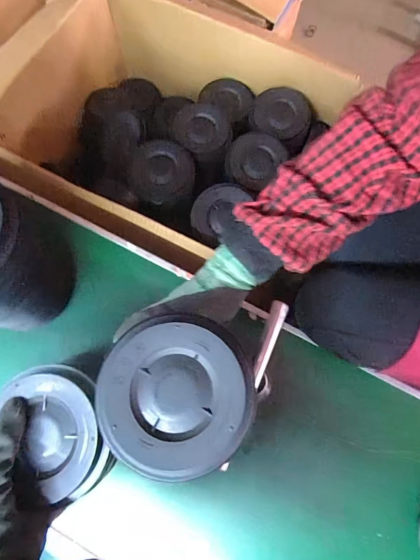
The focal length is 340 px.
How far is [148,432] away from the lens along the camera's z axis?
25.9 centimetres

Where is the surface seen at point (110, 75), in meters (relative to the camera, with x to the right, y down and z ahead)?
(-0.266, -0.544, 0.892)

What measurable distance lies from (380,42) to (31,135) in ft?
5.617

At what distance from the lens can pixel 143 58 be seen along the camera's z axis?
84.2cm

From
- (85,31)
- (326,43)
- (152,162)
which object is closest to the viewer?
(152,162)

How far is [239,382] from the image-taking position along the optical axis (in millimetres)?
266

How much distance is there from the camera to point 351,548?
0.415m

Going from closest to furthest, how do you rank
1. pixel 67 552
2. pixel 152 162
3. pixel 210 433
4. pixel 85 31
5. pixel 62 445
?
pixel 210 433, pixel 62 445, pixel 67 552, pixel 152 162, pixel 85 31

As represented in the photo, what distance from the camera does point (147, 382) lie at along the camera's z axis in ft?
0.887

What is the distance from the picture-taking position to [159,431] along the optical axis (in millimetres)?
260

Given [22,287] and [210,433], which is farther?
[22,287]

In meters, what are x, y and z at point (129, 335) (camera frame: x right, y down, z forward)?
(-0.066, 0.045, 0.276)

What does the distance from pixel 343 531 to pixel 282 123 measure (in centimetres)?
67.4

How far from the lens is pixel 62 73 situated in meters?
0.859

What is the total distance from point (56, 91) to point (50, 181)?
0.496 m

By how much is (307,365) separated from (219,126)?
0.473 metres

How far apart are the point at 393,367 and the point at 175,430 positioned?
0.314 m

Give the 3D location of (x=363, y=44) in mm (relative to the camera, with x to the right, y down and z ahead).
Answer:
(738, -1138, 1639)

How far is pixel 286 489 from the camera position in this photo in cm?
44.0

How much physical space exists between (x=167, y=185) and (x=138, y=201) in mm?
59

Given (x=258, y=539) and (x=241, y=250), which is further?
(x=258, y=539)

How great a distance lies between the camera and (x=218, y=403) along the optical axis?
266 millimetres
